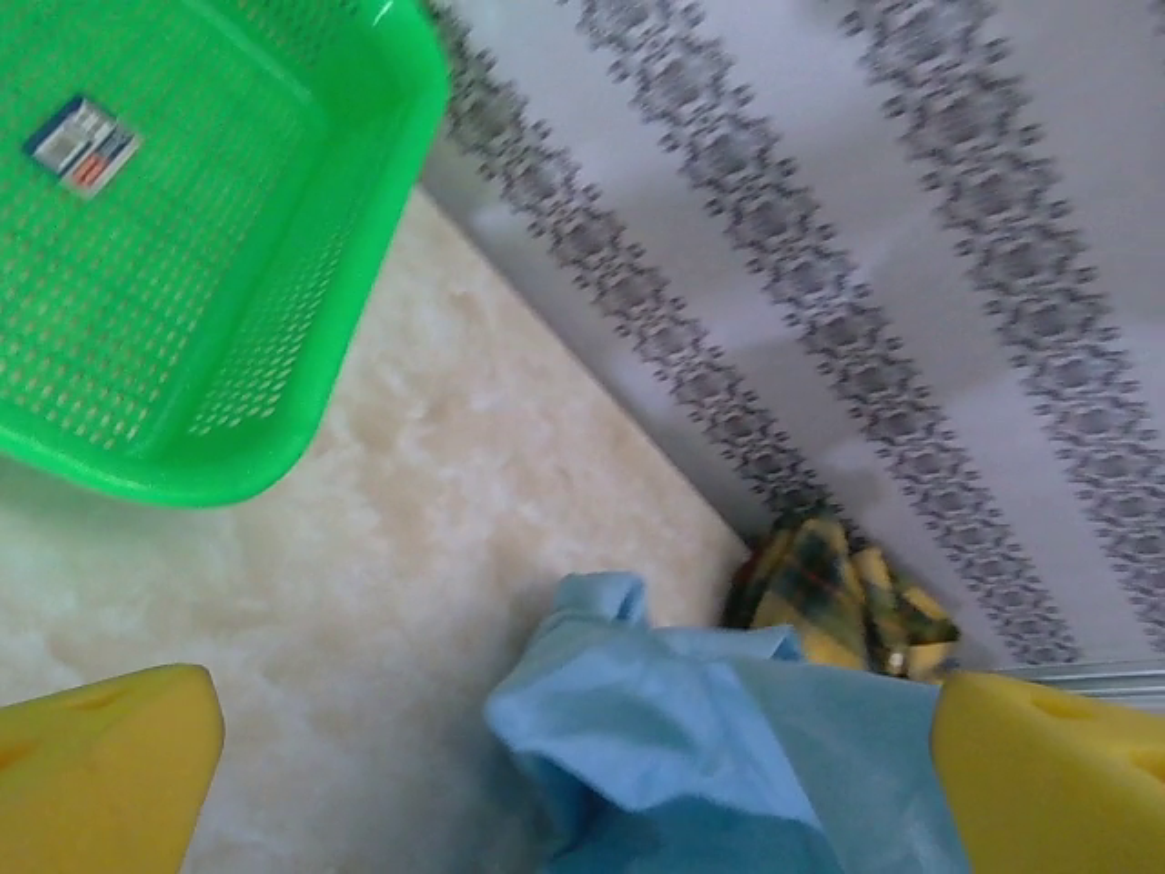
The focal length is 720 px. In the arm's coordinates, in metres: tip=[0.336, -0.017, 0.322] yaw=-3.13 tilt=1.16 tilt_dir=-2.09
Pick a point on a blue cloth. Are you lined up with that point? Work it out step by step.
Blue cloth: at (681, 751)
Where the gripper would land if lowered vertically: left of the picture
Error right in the picture ≈ 0.241 m
Error up in the picture ≈ 0.008 m
Picture right, in the arm's axes = (cos(yaw), sin(yaw)) = (cos(-3.13), sin(-3.13)) = (-1.000, -0.012)
Picture up, in the arm's axes = (-sin(yaw), cos(yaw)) = (0.012, -1.000)
Move = error right × picture right + error up × picture up = 0.241 × (-1.000, -0.012) + 0.008 × (0.012, -1.000) = (-0.241, -0.011) m
Target = tip + move = (0.336, -0.017) + (-0.241, -0.011) = (0.095, -0.028) m
Length of the move = √((-0.241)² + (-0.011)²) = 0.241 m
Lined up (within 0.02 m)? 0.241 ≥ 0.02, so no
